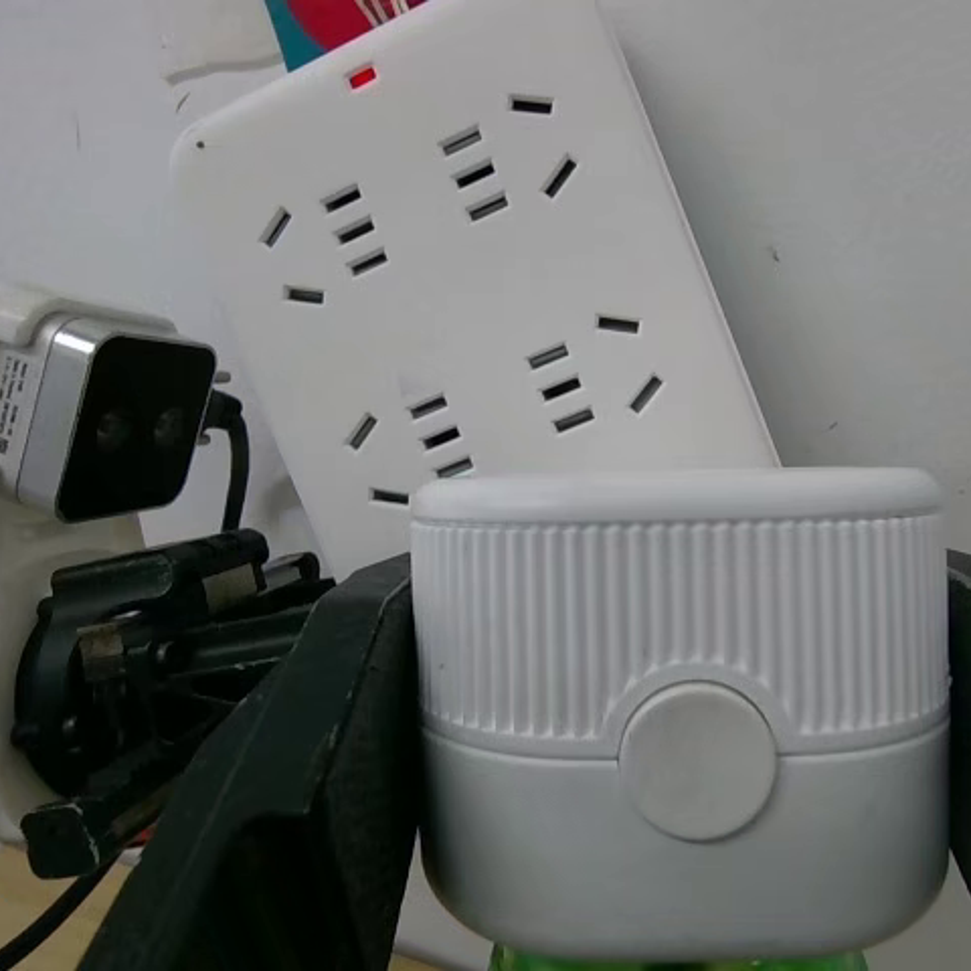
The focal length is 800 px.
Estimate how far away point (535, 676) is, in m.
0.07
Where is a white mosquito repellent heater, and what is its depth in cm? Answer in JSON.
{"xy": [686, 688], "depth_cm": 7.0}
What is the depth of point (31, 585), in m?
0.17
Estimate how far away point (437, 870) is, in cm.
7.8
